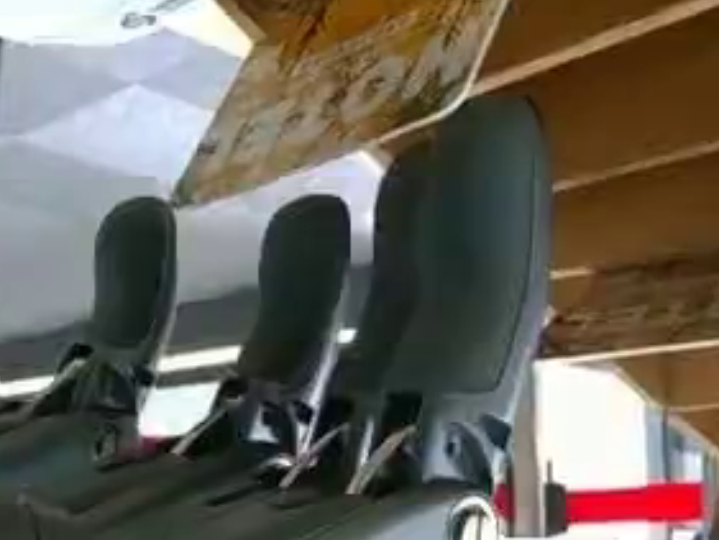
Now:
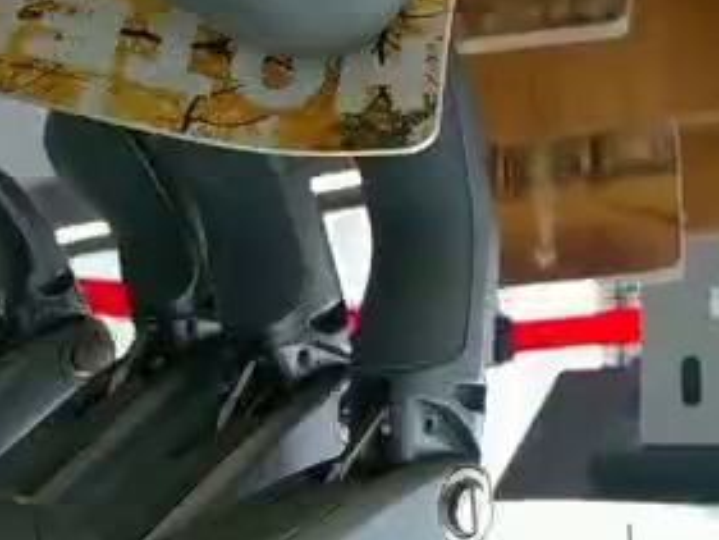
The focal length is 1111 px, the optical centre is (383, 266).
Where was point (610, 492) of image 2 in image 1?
out of view
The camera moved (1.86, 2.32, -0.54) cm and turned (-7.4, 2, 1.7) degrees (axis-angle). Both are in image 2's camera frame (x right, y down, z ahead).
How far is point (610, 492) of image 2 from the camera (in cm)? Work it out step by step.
Match in image 1: out of view, so can't triangulate
Depth: about 108.5 cm
